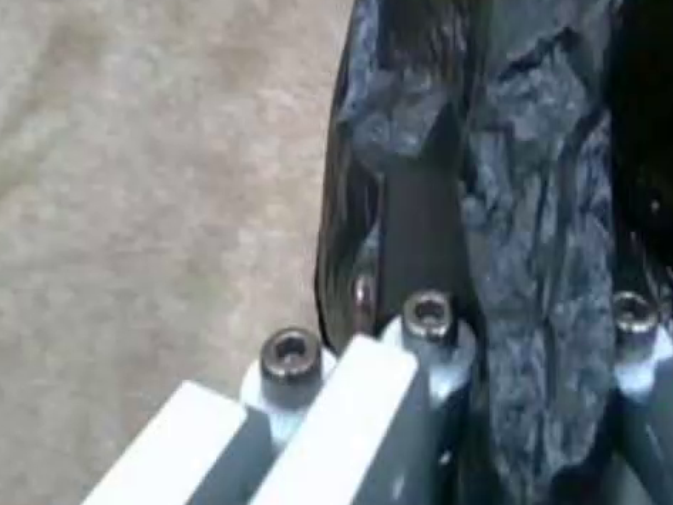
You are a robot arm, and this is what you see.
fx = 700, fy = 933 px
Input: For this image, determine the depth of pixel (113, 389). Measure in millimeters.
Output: It's 452 mm away.
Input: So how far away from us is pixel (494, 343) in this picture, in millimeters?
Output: It's 93 mm away.
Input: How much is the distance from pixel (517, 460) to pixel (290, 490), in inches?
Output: The distance is about 1.2 in.
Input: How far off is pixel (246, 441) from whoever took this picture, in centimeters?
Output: 8.8 cm or so.
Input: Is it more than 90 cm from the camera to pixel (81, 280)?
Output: nope
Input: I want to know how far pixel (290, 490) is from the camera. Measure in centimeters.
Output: 7.5 cm or so.
